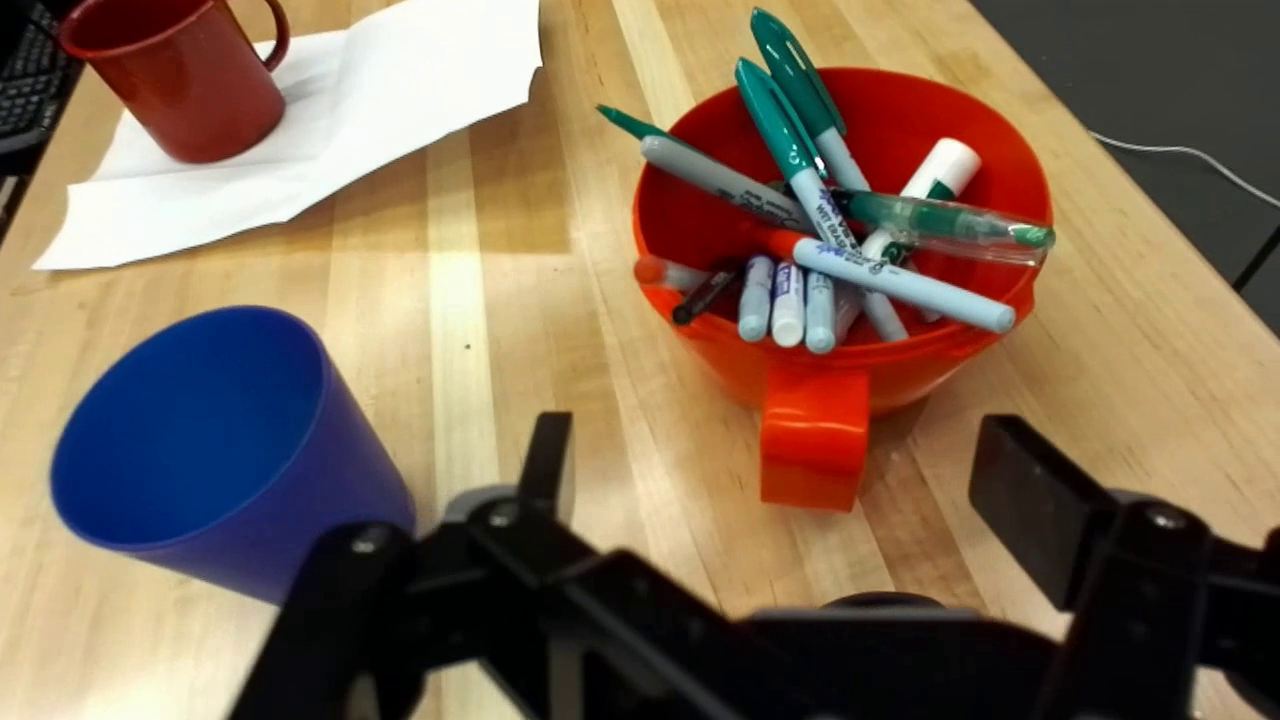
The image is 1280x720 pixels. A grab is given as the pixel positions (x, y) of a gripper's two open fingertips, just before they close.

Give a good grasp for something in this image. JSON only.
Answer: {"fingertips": [[133, 606], [399, 421]]}

